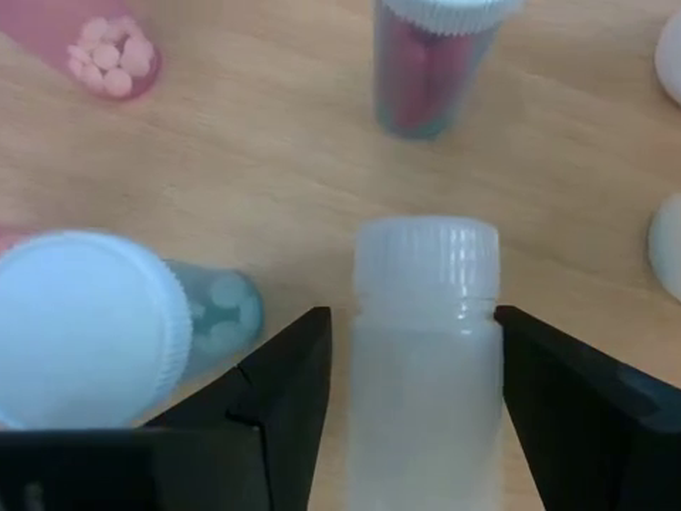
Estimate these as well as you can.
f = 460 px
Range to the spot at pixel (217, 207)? 12 cm
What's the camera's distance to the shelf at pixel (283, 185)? 12 cm
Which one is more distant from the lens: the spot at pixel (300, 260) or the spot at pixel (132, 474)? The spot at pixel (300, 260)
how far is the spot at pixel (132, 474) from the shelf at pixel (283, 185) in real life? 9 cm
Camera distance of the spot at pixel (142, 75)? 12 cm
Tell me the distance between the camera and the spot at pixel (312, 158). 12 cm
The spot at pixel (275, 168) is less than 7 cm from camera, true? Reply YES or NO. NO
